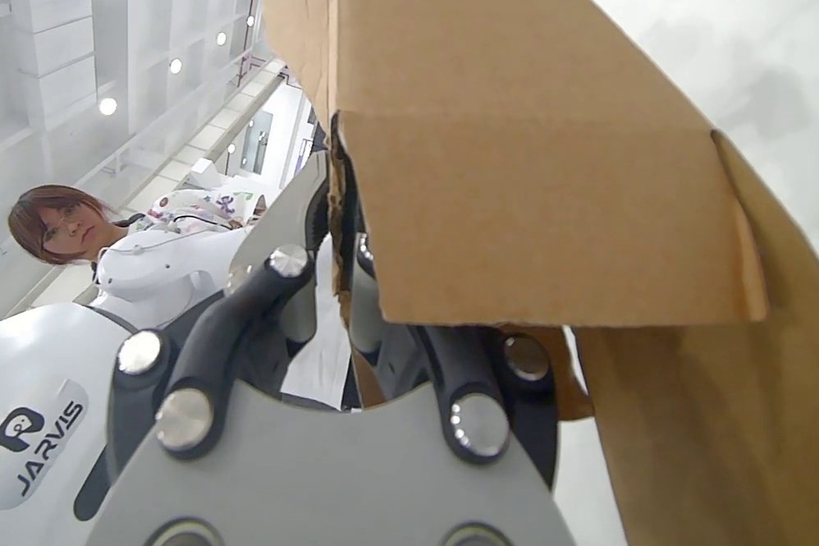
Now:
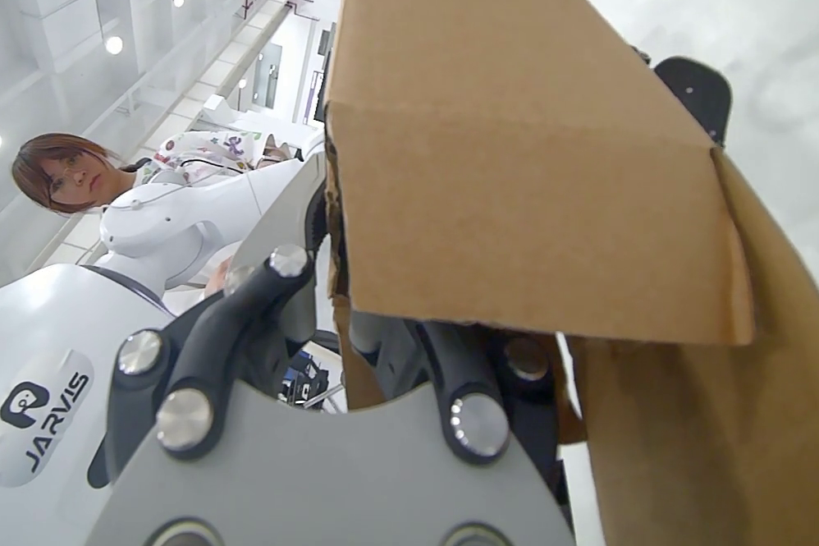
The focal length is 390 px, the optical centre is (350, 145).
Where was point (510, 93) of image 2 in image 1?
moved
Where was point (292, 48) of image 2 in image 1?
[282, 116]
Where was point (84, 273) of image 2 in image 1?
[82, 310]
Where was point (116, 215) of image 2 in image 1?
[115, 258]
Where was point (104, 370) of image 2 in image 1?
[99, 397]
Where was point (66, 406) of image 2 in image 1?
[59, 433]
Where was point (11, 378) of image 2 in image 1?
[7, 403]
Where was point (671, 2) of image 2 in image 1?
hidden
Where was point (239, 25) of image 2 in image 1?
[232, 92]
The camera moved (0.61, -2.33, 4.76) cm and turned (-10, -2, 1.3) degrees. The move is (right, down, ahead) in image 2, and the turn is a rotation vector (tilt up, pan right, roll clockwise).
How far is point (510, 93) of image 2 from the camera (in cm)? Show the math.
In image 1: it moved, so can't triangulate
Depth ≈ 8.5 cm
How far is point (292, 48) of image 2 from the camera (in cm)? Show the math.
In image 1: (282, 116)
Lens distortion: small
Corrected for the turn = (282, 116) rotated by (10, 2, -1.3) degrees = (293, 48)
Disparity in x = 293 − 292 = 1 px, too small to triangulate
Depth ≈ 611.9 cm
